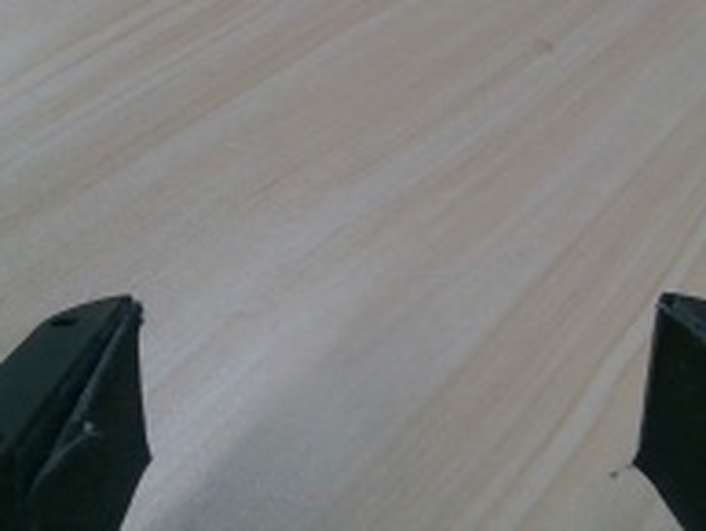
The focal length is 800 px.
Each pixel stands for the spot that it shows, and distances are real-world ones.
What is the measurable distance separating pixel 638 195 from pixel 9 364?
167 mm

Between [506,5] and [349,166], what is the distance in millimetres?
87

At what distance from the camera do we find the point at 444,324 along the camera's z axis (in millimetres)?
170

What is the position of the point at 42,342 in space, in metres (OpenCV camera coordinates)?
(-0.034, 0.008, 0.085)

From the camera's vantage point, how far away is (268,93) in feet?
0.648

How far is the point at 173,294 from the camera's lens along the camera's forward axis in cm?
15.9

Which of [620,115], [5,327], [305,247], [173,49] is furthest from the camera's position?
[620,115]

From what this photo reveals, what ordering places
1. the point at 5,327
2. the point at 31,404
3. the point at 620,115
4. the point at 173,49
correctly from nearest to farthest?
1. the point at 31,404
2. the point at 5,327
3. the point at 173,49
4. the point at 620,115

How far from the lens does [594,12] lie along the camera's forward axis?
0.247 m

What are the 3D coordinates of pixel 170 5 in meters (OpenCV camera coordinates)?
(-0.048, -0.068, 0.208)

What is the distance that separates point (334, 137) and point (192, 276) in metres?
0.054

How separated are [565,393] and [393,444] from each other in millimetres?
40

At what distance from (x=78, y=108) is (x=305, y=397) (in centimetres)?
8.7

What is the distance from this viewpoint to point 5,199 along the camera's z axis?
0.536 feet

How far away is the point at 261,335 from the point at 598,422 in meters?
0.071

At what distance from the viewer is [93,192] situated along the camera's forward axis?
16.9cm

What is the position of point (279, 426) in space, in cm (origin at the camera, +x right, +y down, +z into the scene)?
(-1.4, 3.0, 14.8)

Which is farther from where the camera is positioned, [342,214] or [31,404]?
[342,214]

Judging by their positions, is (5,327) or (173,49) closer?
(5,327)

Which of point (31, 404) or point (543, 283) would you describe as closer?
point (31, 404)

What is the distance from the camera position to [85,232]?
163 mm

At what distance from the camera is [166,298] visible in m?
0.158

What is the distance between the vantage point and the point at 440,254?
0.592 feet
